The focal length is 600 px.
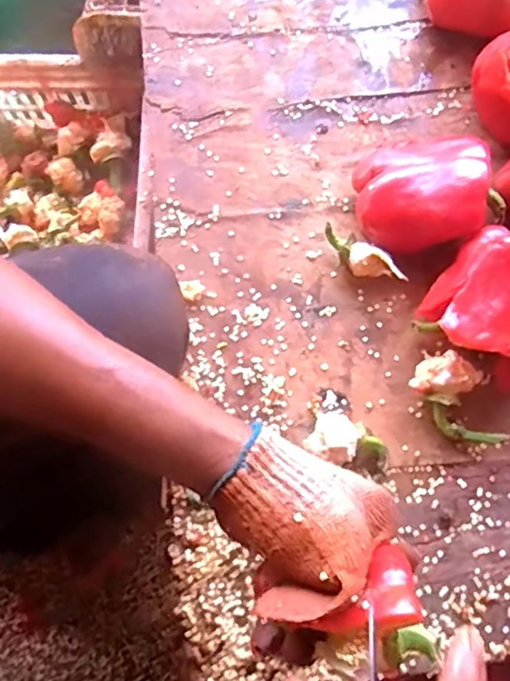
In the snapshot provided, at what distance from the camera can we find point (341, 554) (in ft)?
0.971

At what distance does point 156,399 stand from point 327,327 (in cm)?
22.0

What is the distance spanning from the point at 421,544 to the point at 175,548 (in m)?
0.188

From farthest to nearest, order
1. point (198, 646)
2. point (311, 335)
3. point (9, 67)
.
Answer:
point (9, 67), point (311, 335), point (198, 646)

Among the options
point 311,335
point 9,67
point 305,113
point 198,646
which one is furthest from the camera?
point 9,67

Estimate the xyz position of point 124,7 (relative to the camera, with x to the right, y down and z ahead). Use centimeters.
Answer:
(-14.0, -35.5, 63.3)

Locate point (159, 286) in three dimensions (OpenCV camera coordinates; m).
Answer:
(-0.067, -0.038, 0.417)

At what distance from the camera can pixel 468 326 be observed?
0.449 metres

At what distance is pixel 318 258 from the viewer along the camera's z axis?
522mm

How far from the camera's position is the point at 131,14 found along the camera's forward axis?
0.628 m

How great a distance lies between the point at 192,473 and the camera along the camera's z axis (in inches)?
12.74

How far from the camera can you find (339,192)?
54.1cm

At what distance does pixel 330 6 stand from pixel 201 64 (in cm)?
15.0

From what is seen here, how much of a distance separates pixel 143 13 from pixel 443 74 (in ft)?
1.005

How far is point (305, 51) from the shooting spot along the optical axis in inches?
23.09

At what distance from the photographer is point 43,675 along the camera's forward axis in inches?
29.78

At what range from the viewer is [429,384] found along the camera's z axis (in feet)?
1.512

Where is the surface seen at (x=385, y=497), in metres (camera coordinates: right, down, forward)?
(0.073, 0.087, 0.331)

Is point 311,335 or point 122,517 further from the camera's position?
point 122,517

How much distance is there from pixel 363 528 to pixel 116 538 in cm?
56.2

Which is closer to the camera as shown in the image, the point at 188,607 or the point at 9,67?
the point at 188,607

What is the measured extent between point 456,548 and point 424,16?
0.513m
